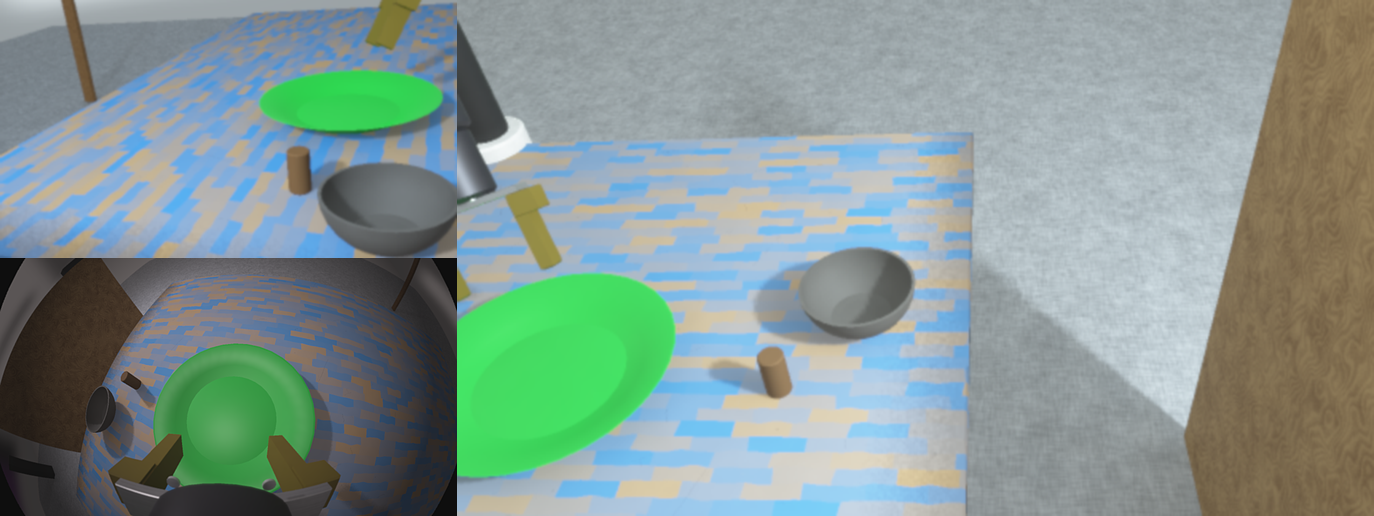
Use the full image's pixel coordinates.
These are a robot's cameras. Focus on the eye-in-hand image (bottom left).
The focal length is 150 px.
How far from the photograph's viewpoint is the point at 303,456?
0.152 m

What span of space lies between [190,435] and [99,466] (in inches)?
10.40

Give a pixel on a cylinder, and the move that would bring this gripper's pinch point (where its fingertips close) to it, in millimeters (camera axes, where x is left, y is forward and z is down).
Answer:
(131, 380), offset (186, 127, -63)

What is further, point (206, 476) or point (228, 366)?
point (228, 366)

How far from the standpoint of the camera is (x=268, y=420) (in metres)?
0.199

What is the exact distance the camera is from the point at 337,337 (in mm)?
232

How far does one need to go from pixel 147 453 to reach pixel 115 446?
9.2 centimetres

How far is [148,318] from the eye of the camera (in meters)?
0.377

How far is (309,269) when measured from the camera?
4.605 ft

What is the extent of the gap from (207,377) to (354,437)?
25.7 cm

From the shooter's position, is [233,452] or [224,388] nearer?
[233,452]

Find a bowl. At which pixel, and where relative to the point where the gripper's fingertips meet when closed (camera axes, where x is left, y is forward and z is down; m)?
(100, 410), offset (0.307, 0.148, 0.006)

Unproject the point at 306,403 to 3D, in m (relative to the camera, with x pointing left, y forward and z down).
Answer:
(-0.103, 0.180, 0.022)

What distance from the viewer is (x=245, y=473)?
0.172m

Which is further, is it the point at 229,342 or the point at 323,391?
the point at 229,342

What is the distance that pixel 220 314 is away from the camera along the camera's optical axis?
310 millimetres

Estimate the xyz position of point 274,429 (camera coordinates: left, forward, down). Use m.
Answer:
(-0.064, 0.193, 0.058)

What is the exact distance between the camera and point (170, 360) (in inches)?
11.17

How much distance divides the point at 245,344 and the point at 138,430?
0.244m

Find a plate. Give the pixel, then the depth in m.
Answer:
[234, 414], 0.213 m
